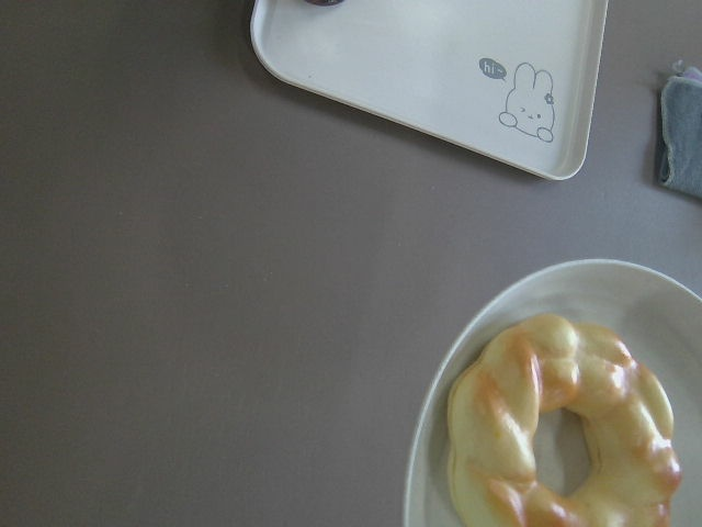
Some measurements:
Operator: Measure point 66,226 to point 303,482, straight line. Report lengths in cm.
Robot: 23.5cm.
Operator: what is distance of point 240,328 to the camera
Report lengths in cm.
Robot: 35.5cm.
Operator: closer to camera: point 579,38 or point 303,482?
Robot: Point 303,482.
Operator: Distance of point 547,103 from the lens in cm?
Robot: 46.1cm.
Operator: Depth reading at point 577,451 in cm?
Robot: 21.1cm.
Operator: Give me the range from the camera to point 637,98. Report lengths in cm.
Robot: 50.4cm.
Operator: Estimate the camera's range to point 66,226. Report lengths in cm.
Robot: 31.9cm.
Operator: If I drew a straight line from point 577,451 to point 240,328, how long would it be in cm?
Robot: 22.6cm.
